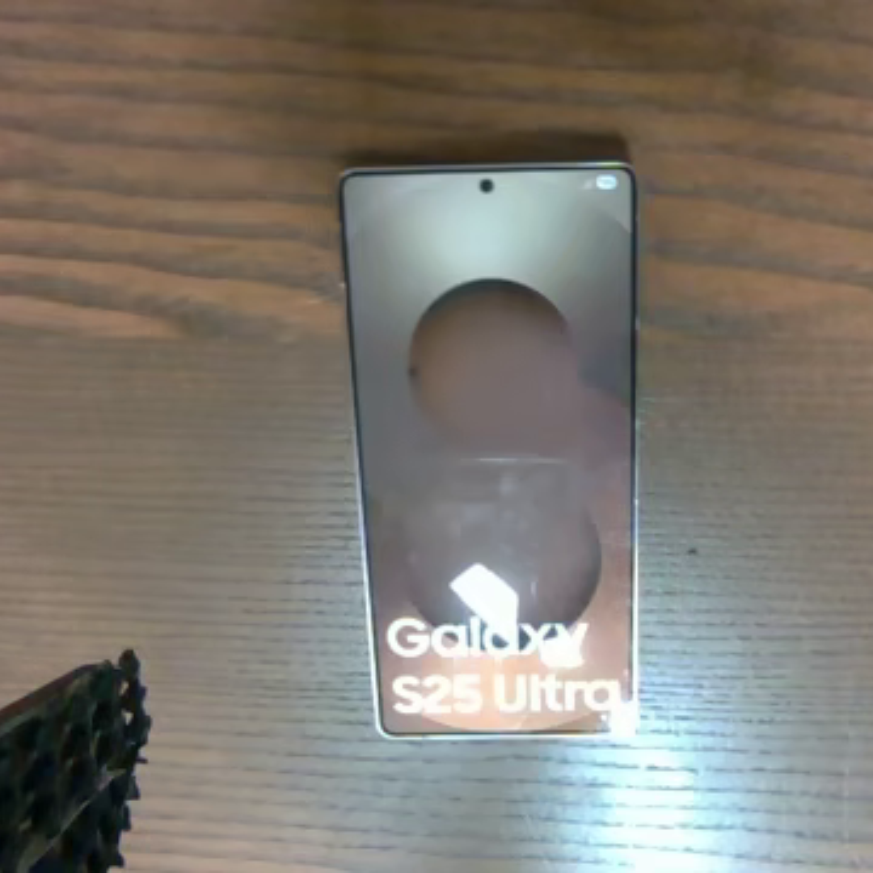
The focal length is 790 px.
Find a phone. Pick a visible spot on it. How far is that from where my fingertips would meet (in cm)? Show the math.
Where the fingertips would meet: pixel (537, 717), depth: about 9.5 cm
Phone: pixel (486, 246), depth: about 20.2 cm
Ahead = object depth - fingertip depth = 20.2 - 9.5 = 10.7 cm
Right of the fingertips: about -1.4 cm
Down from the fingertips: about -8.3 cm
Total distance = sqrt(ahead^2 + right^2 + down^2) = sqrt(10.7^2 + (-1.4)^2 + (-8.3)^2) = 13.6 cm
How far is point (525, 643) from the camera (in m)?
0.227
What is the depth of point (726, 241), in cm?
21.3
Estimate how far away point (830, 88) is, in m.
0.206
